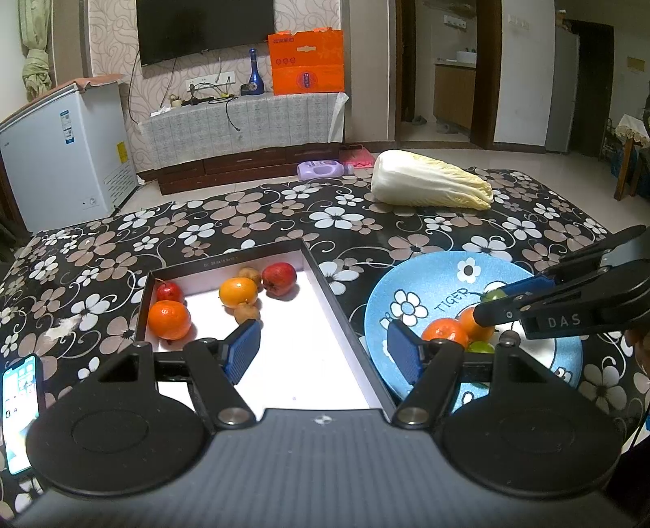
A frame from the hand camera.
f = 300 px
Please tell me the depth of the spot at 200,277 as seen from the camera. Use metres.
~0.308 m.
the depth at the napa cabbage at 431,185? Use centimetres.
~42.8 cm.
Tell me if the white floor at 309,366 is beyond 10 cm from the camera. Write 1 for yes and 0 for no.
1
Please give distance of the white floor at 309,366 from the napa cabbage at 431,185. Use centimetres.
~32.2 cm.
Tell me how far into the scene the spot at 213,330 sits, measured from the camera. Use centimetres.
~27.2 cm.
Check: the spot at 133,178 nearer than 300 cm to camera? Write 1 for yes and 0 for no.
1
